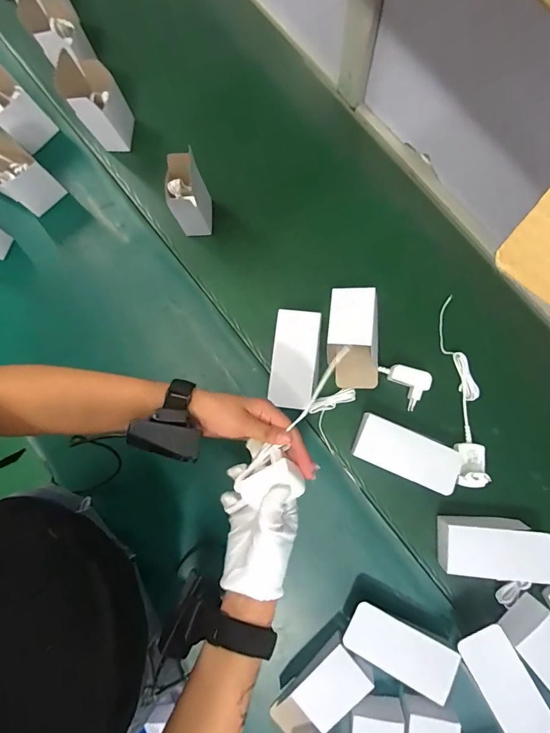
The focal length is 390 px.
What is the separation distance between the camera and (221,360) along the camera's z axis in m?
0.617

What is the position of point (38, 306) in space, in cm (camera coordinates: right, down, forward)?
(-40.9, -10.6, 69.5)

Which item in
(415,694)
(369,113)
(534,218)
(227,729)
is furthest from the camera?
(369,113)

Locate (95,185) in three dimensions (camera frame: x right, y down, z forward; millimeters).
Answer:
(-309, -314, 678)

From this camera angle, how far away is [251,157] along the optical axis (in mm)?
1016

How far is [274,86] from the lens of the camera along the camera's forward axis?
866mm

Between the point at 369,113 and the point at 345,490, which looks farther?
the point at 369,113

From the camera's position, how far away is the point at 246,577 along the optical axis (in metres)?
0.368

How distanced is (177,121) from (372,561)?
999 mm

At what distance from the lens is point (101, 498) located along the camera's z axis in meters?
0.580

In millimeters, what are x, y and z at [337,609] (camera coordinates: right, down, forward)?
(90, 342, 552)

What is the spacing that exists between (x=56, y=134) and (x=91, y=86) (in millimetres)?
133

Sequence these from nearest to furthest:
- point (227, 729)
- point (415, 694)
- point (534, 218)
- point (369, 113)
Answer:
1. point (534, 218)
2. point (227, 729)
3. point (415, 694)
4. point (369, 113)

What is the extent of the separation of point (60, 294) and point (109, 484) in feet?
1.134

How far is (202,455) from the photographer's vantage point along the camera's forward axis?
1.946 ft

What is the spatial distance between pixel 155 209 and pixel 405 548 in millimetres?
672

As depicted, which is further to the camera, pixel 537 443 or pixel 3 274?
pixel 3 274

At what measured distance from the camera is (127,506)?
1.911 ft

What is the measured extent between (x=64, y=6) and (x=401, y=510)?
0.960 meters

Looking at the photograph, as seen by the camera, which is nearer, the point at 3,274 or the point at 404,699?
the point at 404,699

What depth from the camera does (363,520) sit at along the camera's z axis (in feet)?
1.894

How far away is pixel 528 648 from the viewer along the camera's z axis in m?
0.481

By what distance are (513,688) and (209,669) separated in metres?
0.478
